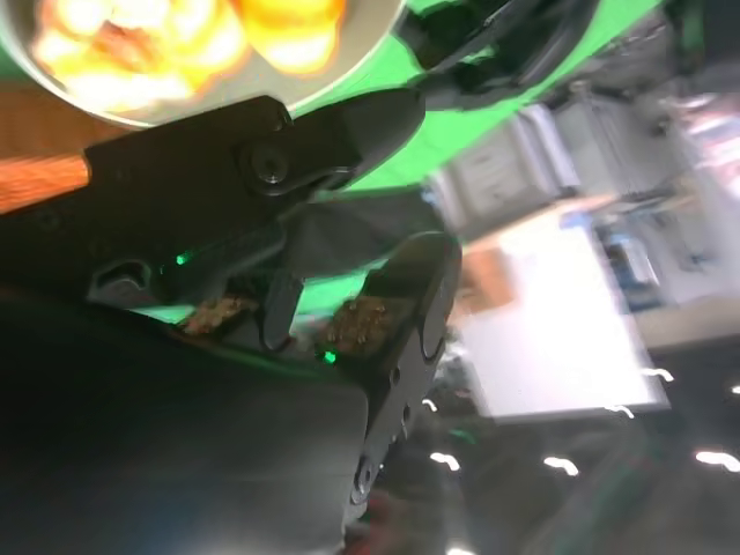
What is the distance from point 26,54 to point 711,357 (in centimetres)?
561.9

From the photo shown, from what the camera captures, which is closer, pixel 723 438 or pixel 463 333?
pixel 463 333

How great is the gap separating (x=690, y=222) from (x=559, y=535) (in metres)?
3.111

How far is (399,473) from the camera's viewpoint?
5.981 m

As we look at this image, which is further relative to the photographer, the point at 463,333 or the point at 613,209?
the point at 463,333

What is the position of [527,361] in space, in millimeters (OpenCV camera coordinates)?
(965, 540, 2846)

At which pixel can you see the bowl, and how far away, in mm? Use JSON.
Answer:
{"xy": [140, 117], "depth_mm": 286}

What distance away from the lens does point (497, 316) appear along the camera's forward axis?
2932 millimetres

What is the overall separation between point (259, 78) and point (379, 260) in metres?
0.955

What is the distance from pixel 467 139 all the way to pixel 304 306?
39.33 inches

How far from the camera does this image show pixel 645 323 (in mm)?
4796

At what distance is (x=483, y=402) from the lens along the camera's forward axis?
3.181 meters

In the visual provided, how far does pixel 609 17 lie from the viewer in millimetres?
552

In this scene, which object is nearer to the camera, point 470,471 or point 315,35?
point 315,35

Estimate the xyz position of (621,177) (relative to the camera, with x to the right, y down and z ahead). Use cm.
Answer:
(147.1, -59.0, 267.0)

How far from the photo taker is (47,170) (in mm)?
306

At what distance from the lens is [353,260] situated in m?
1.220

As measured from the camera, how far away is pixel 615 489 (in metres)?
4.007
